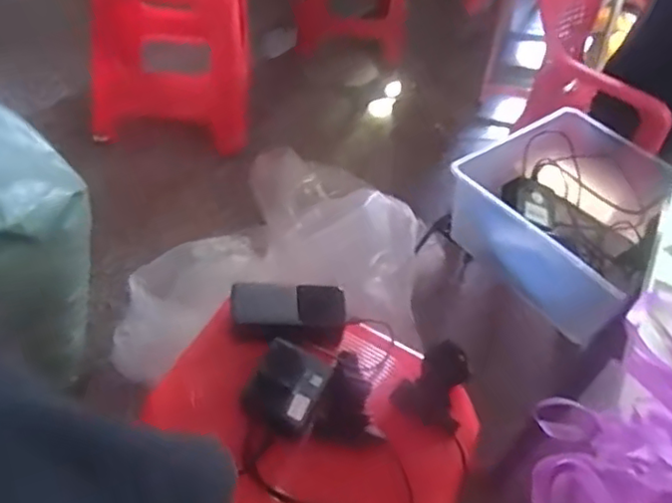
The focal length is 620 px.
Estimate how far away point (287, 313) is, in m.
0.68
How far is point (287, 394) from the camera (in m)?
0.62
